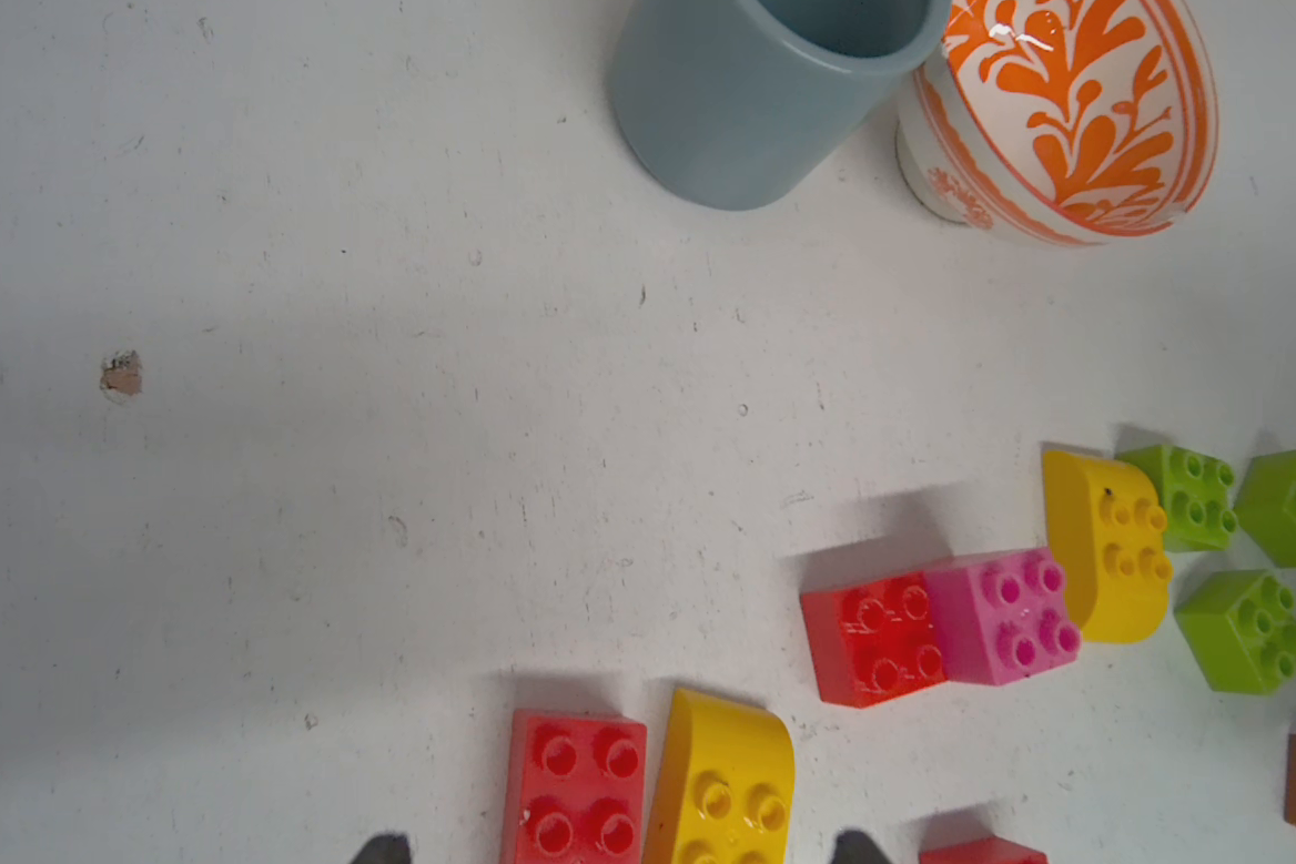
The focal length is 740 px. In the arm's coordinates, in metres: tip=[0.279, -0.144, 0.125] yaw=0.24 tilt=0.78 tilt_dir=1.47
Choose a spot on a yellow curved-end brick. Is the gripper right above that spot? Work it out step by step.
Yellow curved-end brick: pixel (728, 771)
Going straight down, the gripper lands at: (452, 743)
Gap right in the picture ≈ 0.070 m
Gap up in the picture ≈ -0.007 m
Picture right, in the arm's axes = (cos(yaw), sin(yaw)) = (cos(0.24), sin(0.24)) = (0.971, 0.238)
Picture up, in the arm's axes = (-sin(yaw), cos(yaw)) = (-0.238, 0.971)
Move = gap right × picture right + gap up × picture up = 0.070 × (0.971, 0.238) + (-0.007) × (-0.238, 0.971) = (0.070, 0.010) m
Goal = tip + move = (0.279, -0.144) + (0.070, 0.010) = (0.349, -0.134) m
Distance to move = √(0.070² + 0.010²) = 0.071 m
Lined up (within 0.02 m)? 0.071 ≥ 0.02, so no
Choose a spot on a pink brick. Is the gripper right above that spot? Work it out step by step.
Pink brick: pixel (1001, 622)
Going straight down, the gripper lands at: (452, 743)
Gap right in the picture ≈ 0.147 m
Gap up in the picture ≈ 0.030 m
Picture right, in the arm's axes = (cos(yaw), sin(yaw)) = (cos(0.24), sin(0.24)) = (0.971, 0.238)
Picture up, in the arm's axes = (-sin(yaw), cos(yaw)) = (-0.238, 0.971)
Move = gap right × picture right + gap up × picture up = 0.147 × (0.971, 0.238) + 0.030 × (-0.238, 0.971) = (0.136, 0.064) m
Goal = tip + move = (0.279, -0.144) + (0.136, 0.064) = (0.415, -0.080) m
Distance to move = √(0.136² + 0.064²) = 0.150 m
Lined up (within 0.02 m)? 0.150 ≥ 0.02, so no
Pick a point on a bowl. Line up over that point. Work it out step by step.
Bowl: pixel (1061, 114)
Going straight down, the gripper lands at: (452, 743)
Gap right in the picture ≈ 0.216 m
Gap up in the picture ≈ 0.205 m
Picture right, in the arm's axes = (cos(yaw), sin(yaw)) = (cos(0.24), sin(0.24)) = (0.971, 0.238)
Picture up, in the arm's axes = (-sin(yaw), cos(yaw)) = (-0.238, 0.971)
Move = gap right × picture right + gap up × picture up = 0.216 × (0.971, 0.238) + 0.205 × (-0.238, 0.971) = (0.161, 0.250) m
Goal = tip + move = (0.279, -0.144) + (0.161, 0.250) = (0.440, 0.106) m
Distance to move = √(0.161² + 0.250²) = 0.297 m
Already lined up (within 0.02 m)? 0.297 ≥ 0.02, so no
